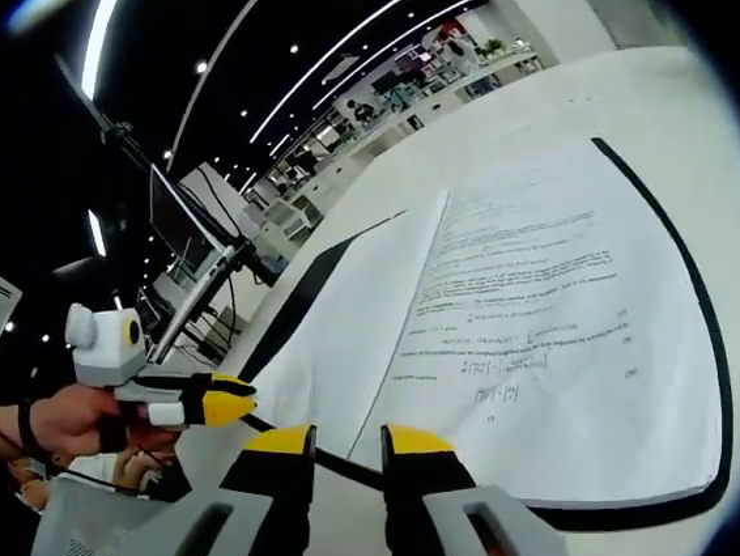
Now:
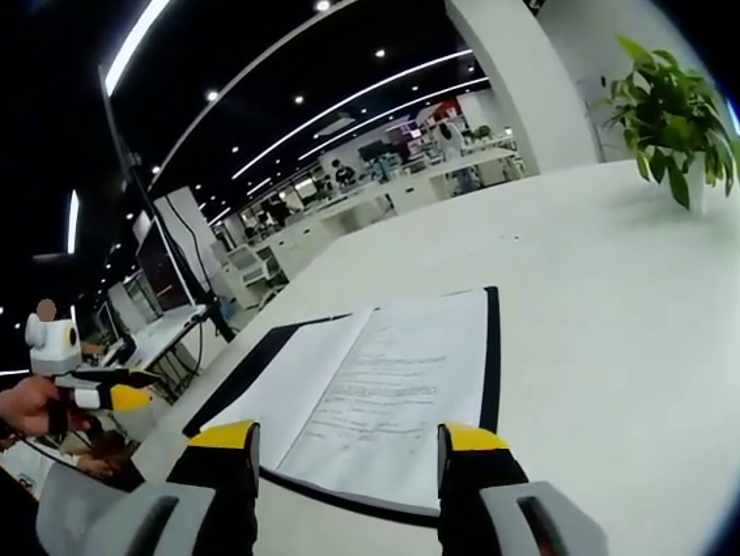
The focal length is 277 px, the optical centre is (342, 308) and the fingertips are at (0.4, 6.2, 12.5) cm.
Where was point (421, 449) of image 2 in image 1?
[647, 363]
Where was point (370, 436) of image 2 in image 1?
[528, 359]
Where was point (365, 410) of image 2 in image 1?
[499, 314]
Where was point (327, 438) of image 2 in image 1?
[443, 380]
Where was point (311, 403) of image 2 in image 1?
[396, 325]
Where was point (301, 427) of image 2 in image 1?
[385, 367]
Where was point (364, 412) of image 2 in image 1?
[498, 319]
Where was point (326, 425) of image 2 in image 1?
[433, 357]
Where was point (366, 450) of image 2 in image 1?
[532, 386]
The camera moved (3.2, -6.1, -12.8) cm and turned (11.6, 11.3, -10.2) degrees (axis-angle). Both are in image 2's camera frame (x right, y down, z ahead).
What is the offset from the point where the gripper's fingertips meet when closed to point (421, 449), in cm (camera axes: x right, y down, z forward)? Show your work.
Match in image 1: (647, 363)
Lens distortion: too large to triangulate
Depth by eye ≈ 19.8 cm
Right of the camera ≈ 6.4 cm
Down from the camera ≈ 11.5 cm
Offset = (right, down, depth) − fingertips = (6.4, 11.5, 19.8) − (0.4, 6.2, 12.5) = (6.0, 5.3, 7.3) cm
Between the fingers? no
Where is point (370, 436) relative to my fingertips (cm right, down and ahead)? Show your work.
Match in image 1: (528, 359)
Lens distortion: too large to triangulate
Depth by eye ≈ 23.8 cm
Right of the camera ≈ 2.6 cm
Down from the camera ≈ 11.9 cm
Offset = (right, down, depth) − fingertips = (2.6, 11.9, 23.8) − (0.4, 6.2, 12.5) = (2.2, 5.7, 11.3) cm
Between the fingers? no
